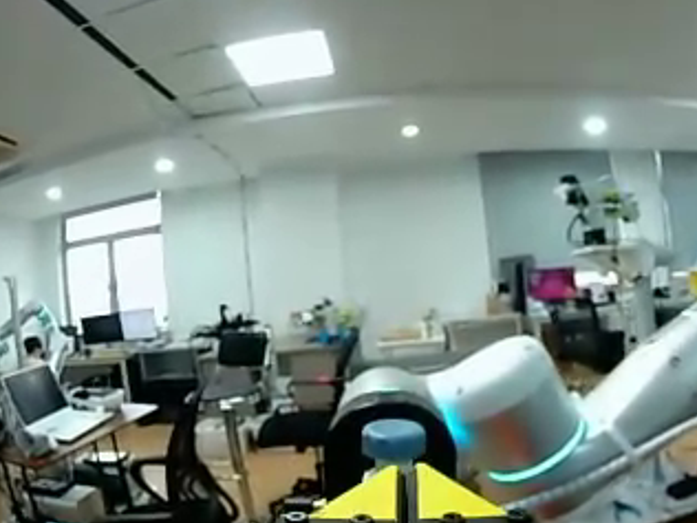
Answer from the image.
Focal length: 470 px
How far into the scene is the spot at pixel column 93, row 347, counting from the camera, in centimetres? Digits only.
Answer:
500.5
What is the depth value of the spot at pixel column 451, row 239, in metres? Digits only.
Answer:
4.776
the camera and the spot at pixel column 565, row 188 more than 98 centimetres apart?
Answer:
yes
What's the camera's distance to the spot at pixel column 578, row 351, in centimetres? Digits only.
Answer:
383.7
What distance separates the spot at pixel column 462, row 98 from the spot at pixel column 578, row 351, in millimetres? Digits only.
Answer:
2466
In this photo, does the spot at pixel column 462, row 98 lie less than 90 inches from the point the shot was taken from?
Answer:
no
